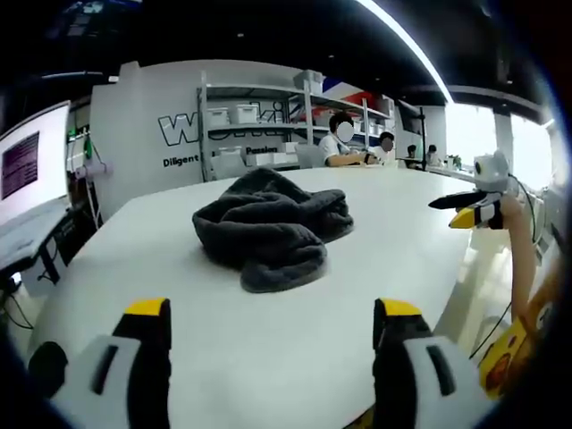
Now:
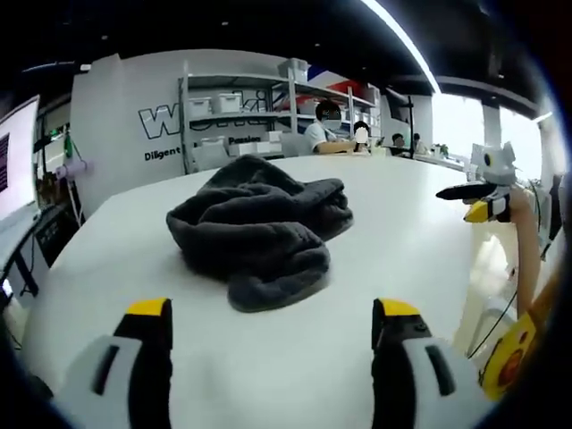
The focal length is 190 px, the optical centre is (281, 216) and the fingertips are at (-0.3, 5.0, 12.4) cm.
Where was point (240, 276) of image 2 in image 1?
[252, 263]
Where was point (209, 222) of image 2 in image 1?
[229, 221]
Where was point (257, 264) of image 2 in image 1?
[266, 255]
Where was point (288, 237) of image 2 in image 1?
[291, 235]
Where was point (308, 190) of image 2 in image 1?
[313, 199]
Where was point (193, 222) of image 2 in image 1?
[216, 220]
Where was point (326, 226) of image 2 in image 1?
[327, 230]
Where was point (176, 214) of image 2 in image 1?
[201, 214]
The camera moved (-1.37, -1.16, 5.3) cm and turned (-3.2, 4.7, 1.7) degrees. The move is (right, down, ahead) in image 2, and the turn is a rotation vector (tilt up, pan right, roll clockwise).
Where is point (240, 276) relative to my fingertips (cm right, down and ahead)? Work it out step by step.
In image 1: (252, 263)
Lens distortion: small
Corrected for the turn = (252, 263) rotated by (3.2, -4.7, -1.7) degrees = (238, 254)
Parallax in y = 254 - 276 = -22 px
Pixels from centre = 254 - 216 = 38 px
Depth = (focal length * move down - pixels from centre * move ahead) / parallax = (190 * (-1.16) - 38 * 5.3) / (-22) = (-220.4 - 201.4) / (-22) = -421.8 / (-22) = 19.2 cm
Right of the camera ~ -4.3 cm
Down from the camera ~ 6.4 cm
Offset = (right, down, depth) - fingertips = (-4.3, 6.4, 19.2) - (-0.3, 5.0, 12.4) = (-4.0, 1.4, 6.8) cm
Is that point where the fingertips would close? no
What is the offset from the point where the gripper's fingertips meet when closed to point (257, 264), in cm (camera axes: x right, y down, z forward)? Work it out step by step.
In image 1: (266, 255)
Lens distortion: small
Corrected for the turn = (266, 255) rotated by (3.2, -4.7, -1.7) degrees = (251, 245)
Parallax in y = 245 - 264 = -19 px
Pixels from centre = 245 - 216 = 29 px
Depth = (focal length * move down - pixels from centre * move ahead) / parallax = (190 * (-1.16) - 29 * 5.3) / (-19) = (-220.4 - 153.7) / (-19) = -374.1 / (-19) = 19.7 cm
Right of the camera ~ -2.6 cm
Down from the camera ~ 5.2 cm
Offset = (right, down, depth) - fingertips = (-2.6, 5.2, 19.7) - (-0.3, 5.0, 12.4) = (-2.3, 0.2, 7.3) cm
Is that point where the fingertips would close? no
